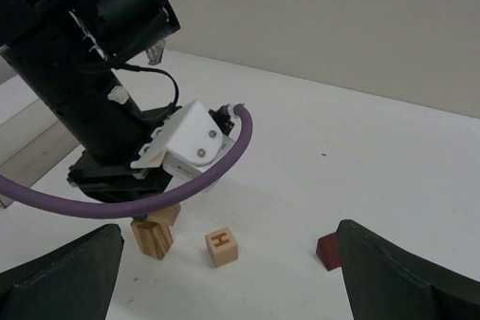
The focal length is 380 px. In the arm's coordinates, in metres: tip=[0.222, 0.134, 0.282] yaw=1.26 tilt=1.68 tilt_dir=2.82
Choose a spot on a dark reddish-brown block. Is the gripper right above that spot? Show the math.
Dark reddish-brown block: pixel (327, 254)
Going straight down, the gripper lands: below the image
Error right in the image ≈ 0.093 m
Error up in the image ≈ 0.158 m
Image right, in the arm's axes = (cos(yaw), sin(yaw)) = (cos(1.26), sin(1.26)) = (0.306, 0.952)
Image up, in the arm's axes = (-sin(yaw), cos(yaw)) = (-0.952, 0.306)
Move = error right × image right + error up × image up = 0.093 × (0.306, 0.952) + 0.158 × (-0.952, 0.306) = (-0.122, 0.137) m
Target = tip + move = (0.222, 0.134) + (-0.122, 0.137) = (0.100, 0.271) m
Length of the move = √((-0.122)² + 0.137²) = 0.183 m
Lined up (within 0.02 m)? 0.183 ≥ 0.02, so no
